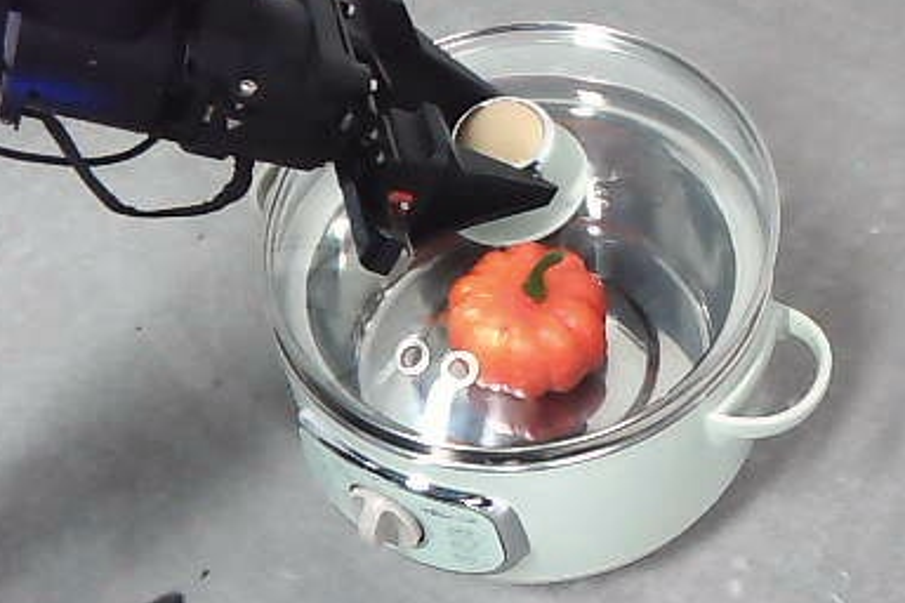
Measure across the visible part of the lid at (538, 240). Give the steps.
True size ≈ 23.7 cm
Endpoints: (269, 281), (775, 205)
Size in pixels = √((775 - 269)² + (281 - 205)²) = 512 px
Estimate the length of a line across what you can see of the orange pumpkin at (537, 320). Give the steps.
True size ≈ 7.7 cm
Endpoints: (448, 320), (604, 320)
Size in pixels = 604 - 448 = 156 px
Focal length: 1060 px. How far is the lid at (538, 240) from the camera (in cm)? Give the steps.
Distance from the camera = focal length · true size / size in pixels = 1060 · 23.7 / 512 = 49.1 cm
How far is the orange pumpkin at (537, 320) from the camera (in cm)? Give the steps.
Distance from the camera = focal length · true size / size in pixels = 1060 · 7.7 / 156 = 52.3 cm
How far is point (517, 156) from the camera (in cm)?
45.0
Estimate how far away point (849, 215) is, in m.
0.676
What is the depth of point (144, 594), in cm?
55.9
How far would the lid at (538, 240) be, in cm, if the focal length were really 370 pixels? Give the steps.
Distance from the camera = focal length · true size / size in pixels = 370 · 23.7 / 512 = 17.1 cm
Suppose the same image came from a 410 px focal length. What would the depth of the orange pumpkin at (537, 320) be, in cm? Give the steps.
Distance from the camera = focal length · true size / size in pixels = 410 · 7.7 / 156 = 20.2 cm
